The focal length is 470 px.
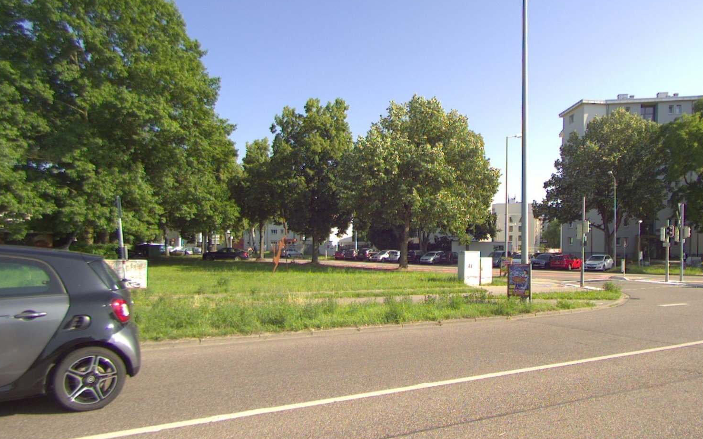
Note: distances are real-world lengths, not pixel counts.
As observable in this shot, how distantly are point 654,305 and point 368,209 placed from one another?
80.8 ft

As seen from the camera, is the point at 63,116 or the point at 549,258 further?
the point at 549,258

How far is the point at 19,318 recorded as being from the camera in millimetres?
4309

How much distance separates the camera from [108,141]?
112 ft

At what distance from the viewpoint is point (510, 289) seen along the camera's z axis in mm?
12973

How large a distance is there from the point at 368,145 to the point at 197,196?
16.6 m

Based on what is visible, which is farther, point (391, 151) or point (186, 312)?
point (391, 151)

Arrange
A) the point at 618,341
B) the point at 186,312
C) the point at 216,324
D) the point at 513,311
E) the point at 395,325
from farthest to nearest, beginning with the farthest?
the point at 513,311 > the point at 395,325 > the point at 216,324 > the point at 618,341 > the point at 186,312

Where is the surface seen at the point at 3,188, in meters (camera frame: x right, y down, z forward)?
(-21.95, -1.85, 31.58)

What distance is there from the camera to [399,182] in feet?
93.9

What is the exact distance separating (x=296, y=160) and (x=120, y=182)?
41.7 ft

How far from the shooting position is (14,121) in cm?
3440

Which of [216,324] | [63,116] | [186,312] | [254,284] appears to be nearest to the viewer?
[186,312]

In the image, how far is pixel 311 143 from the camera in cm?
3780

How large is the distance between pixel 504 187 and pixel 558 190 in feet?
109

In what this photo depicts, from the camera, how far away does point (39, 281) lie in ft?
16.0

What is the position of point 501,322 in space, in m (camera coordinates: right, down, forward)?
(3.28, 2.16, 9.91)

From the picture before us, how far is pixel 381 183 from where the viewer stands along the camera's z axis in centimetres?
3055

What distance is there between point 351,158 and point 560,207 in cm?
3646

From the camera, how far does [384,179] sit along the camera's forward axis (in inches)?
1211

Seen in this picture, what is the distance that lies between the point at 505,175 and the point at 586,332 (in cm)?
2105

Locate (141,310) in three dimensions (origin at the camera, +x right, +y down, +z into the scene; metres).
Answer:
(-2.08, 0.88, 4.81)

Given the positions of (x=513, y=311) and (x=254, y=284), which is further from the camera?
(x=254, y=284)
